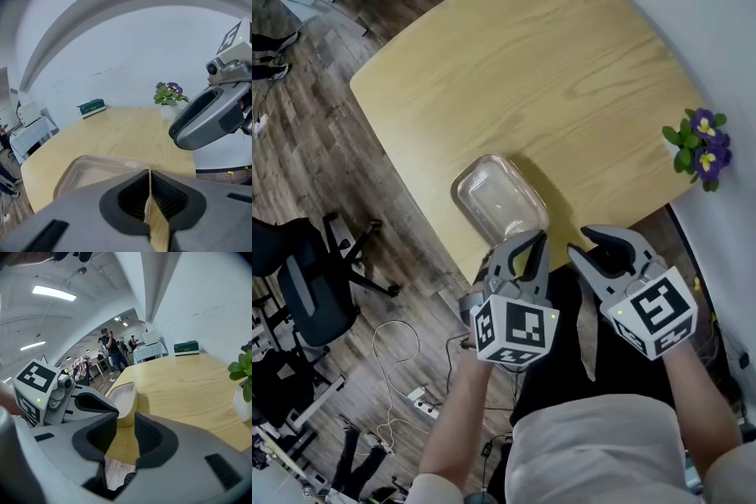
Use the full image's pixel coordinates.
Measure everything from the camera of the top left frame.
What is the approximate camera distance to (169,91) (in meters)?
0.248

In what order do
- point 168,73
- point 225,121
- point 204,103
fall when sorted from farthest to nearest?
point 168,73, point 204,103, point 225,121

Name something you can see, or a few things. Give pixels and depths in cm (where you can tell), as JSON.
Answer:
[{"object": "green box", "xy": [90, 106], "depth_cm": 52.9}, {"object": "container", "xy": [86, 169]}]

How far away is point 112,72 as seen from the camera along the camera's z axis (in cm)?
50.6

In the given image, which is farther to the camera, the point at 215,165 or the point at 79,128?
the point at 215,165

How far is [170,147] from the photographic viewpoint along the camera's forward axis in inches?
7.95

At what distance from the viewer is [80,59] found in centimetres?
55.0

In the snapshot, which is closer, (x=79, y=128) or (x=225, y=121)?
(x=225, y=121)

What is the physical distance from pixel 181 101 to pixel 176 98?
0.028 metres

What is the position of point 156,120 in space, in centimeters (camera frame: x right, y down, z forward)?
(12.6, -2.6, 34.2)

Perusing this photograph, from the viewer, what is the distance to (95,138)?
0.319 meters

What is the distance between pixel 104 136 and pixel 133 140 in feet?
0.374

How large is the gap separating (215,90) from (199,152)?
668 mm

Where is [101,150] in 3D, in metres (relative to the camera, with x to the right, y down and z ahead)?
(-0.075, 0.072, 0.253)

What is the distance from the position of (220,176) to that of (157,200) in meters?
1.044

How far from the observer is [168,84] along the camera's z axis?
0.869ft

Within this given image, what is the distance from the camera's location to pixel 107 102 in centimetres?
63.2

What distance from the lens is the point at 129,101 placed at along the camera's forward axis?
55.4 cm
